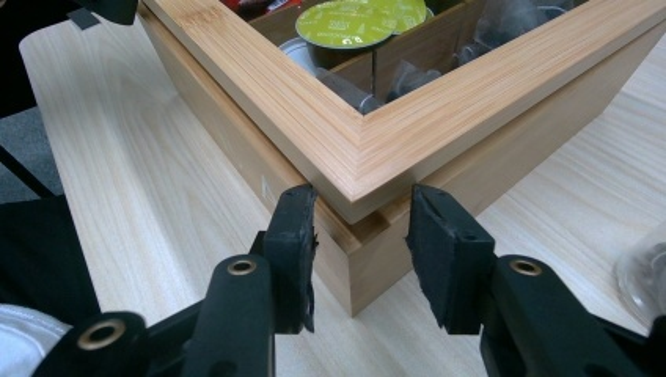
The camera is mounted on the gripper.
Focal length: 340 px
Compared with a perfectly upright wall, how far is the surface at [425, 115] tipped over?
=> 87°.
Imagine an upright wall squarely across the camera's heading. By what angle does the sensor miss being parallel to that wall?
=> 54°.
